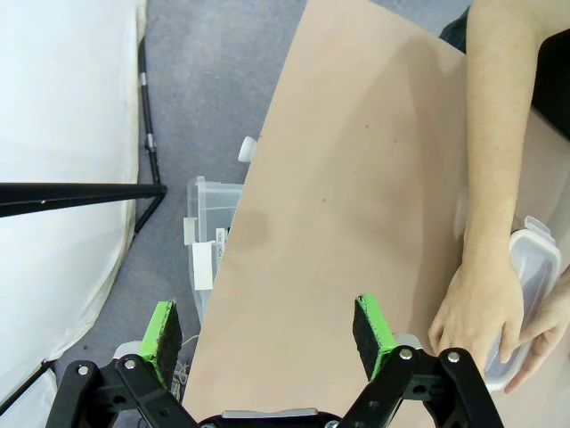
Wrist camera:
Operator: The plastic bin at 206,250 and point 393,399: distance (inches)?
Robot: 33.1 inches
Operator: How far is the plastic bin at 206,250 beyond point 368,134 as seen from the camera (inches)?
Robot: 22.8 inches
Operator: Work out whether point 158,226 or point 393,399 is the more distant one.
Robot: Point 158,226
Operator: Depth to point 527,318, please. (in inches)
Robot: 12.4 inches
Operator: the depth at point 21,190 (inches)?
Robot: 11.4 inches
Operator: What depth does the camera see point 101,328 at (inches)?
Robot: 45.0 inches
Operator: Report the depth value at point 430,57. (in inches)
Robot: 11.9 inches
